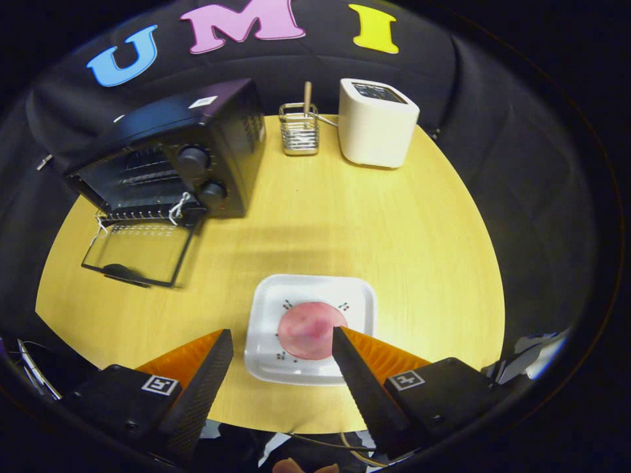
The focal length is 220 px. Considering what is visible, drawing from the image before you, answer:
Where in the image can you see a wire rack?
[298,131]

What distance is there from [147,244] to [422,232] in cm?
47.9

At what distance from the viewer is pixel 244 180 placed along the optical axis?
29.8 centimetres

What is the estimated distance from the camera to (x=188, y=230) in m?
0.322

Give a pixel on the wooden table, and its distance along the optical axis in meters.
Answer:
(415,236), 0.319 meters

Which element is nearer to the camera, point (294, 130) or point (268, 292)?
point (268, 292)

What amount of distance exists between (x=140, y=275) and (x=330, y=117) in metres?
0.653

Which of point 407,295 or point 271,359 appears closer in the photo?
point 271,359

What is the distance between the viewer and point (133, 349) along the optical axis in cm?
20.4

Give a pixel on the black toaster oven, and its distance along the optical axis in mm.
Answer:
(172,154), 195 mm

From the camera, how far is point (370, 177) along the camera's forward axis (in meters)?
0.388

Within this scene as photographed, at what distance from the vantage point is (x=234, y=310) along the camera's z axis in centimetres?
25.7

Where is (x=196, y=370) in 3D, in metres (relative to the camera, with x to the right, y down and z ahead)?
(-0.056, 0.077, 0.075)

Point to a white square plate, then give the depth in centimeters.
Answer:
[310,289], 27.3 centimeters

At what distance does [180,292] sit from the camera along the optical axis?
0.876ft

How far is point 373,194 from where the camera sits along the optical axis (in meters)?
0.364

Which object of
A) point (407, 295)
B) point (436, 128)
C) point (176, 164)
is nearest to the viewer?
point (176, 164)

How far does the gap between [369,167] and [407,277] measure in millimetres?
256

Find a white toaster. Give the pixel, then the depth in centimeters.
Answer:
(376, 125), 31.1 centimeters

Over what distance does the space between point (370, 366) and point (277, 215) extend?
29.0 centimetres

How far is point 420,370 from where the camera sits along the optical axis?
7.1 centimetres

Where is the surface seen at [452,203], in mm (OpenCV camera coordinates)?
(275, -77, 361)
